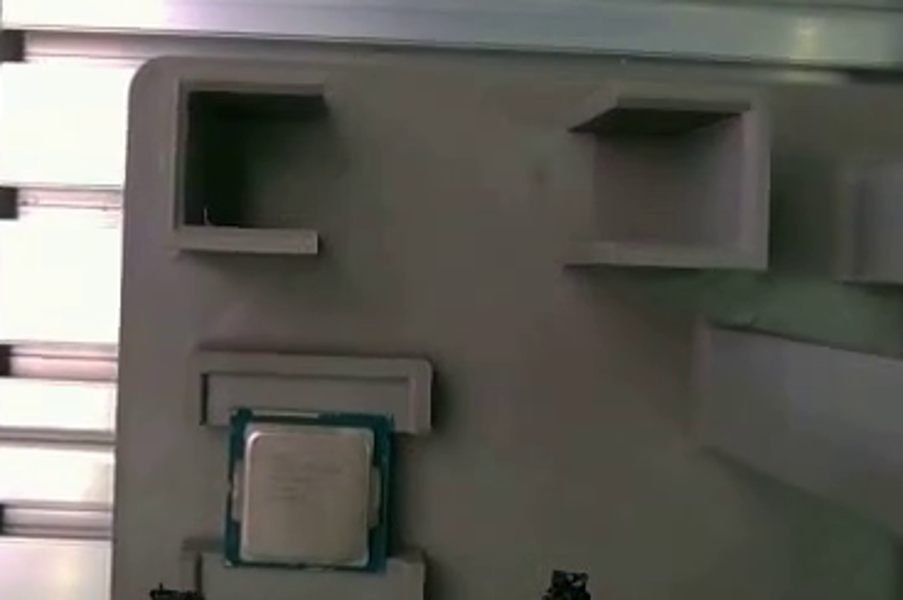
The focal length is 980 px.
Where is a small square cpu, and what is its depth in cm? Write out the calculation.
Pixel: (308, 473)
Edge pixels: (229, 486), (386, 493)
Apparent span = √((386 - 229)² + (493 - 486)²) = 157 px
Physical span ≈ 3.7 cm
Distance = focal length · physical span / apparent span = 980 · 3.7 / 157 = 23.1 cm
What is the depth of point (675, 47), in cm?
24.7
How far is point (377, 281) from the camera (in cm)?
23.9
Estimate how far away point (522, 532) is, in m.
0.24
